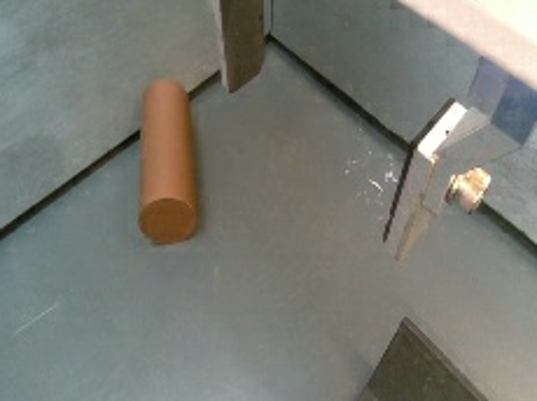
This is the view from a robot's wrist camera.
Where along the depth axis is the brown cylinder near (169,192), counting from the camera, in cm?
around 25.2cm
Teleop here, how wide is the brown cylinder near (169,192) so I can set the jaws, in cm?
around 3.7cm
